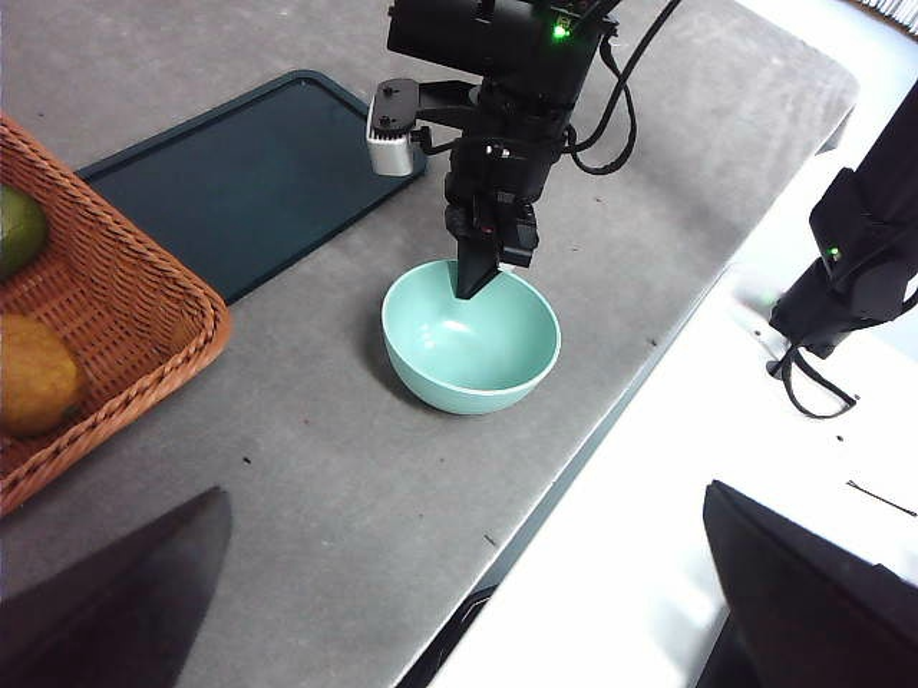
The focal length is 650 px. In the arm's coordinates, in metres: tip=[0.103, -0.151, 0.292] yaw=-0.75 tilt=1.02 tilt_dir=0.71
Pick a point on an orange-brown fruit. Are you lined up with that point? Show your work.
Orange-brown fruit: at (33, 376)
Spot straight below the gripper: below the picture
Error right in the picture ~ -0.201 m
Error up in the picture ~ 0.148 m
Picture right, in the arm's axes = (cos(yaw), sin(yaw)) = (cos(-0.75), sin(-0.75)) = (0.732, -0.682)
Picture up, in the arm's axes = (-sin(yaw), cos(yaw)) = (0.682, 0.732)
Move = error right * picture right + error up * picture up = -0.201 * (0.732, -0.682) + 0.148 * (0.682, 0.732) = (-0.046, 0.245) m
Goal = tip + move = (0.103, -0.151) + (-0.046, 0.245) = (0.057, 0.094) m
Length of the move = sqrt((-0.046)**2 + 0.245**2) = 0.249 m
Lined up (within 0.02 m)? 0.249 >= 0.02, so no
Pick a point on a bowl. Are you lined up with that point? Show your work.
Bowl: at (471, 337)
Spot straight below the gripper: below the picture
Error right in the picture ~ 0.046 m
Error up in the picture ~ 0.247 m
Picture right, in the arm's axes = (cos(yaw), sin(yaw)) = (cos(-0.75), sin(-0.75)) = (0.732, -0.682)
Picture up, in the arm's axes = (-sin(yaw), cos(yaw)) = (0.682, 0.732)
Move = error right * picture right + error up * picture up = 0.046 * (0.732, -0.682) + 0.247 * (0.682, 0.732) = (0.202, 0.149) m
Goal = tip + move = (0.103, -0.151) + (0.202, 0.149) = (0.305, -0.002) m
Length of the move = sqrt(0.202**2 + 0.149**2) = 0.251 m
Lined up (within 0.02 m)? 0.251 >= 0.02, so no
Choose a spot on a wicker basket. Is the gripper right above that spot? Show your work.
Wicker basket: at (131, 323)
Spot straight below the gripper: below the picture
Error right in the picture ~ -0.180 m
Error up in the picture ~ 0.217 m
Picture right, in the arm's axes = (cos(yaw), sin(yaw)) = (cos(-0.75), sin(-0.75)) = (0.732, -0.682)
Picture up, in the arm's axes = (-sin(yaw), cos(yaw)) = (0.682, 0.732)
Move = error right * picture right + error up * picture up = -0.180 * (0.732, -0.682) + 0.217 * (0.682, 0.732) = (0.016, 0.282) m
Goal = tip + move = (0.103, -0.151) + (0.016, 0.282) = (0.119, 0.131) m
Length of the move = sqrt(0.016**2 + 0.282**2) = 0.282 m
Lined up (within 0.02 m)? 0.282 >= 0.02, so no
